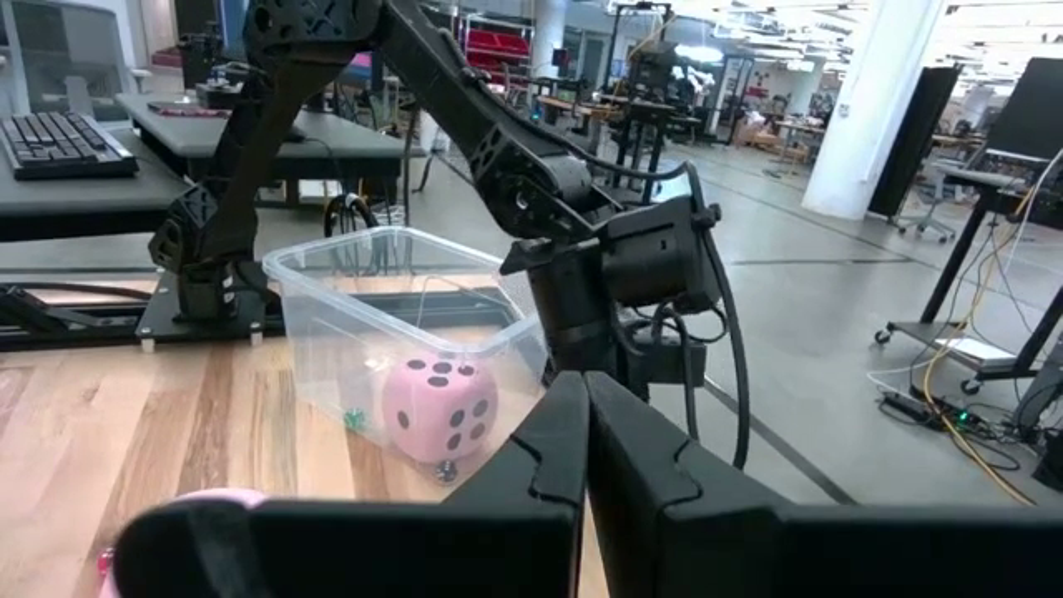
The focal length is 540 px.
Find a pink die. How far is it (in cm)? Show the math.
Position in the image: (440, 391)
Opposite edges: (382, 409), (495, 409)
Apparent size = 495 - 382 = 113 px
True size ≈ 9.9 cm
Depth = focal length × true size / apparent size = 540 × 9.9 / 113 = 47.3 cm
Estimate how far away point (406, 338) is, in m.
0.405
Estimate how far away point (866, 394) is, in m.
2.516
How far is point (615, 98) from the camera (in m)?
4.655
